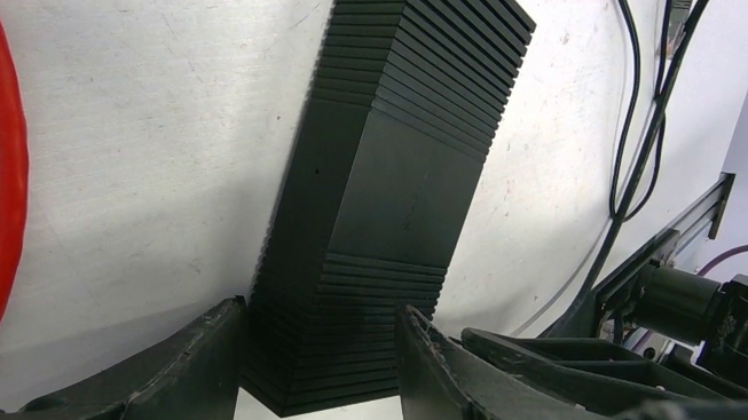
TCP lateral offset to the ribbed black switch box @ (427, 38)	3 cm to the right
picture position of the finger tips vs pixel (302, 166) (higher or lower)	lower
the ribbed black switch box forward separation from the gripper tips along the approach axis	5 cm
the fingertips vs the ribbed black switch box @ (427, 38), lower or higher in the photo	lower
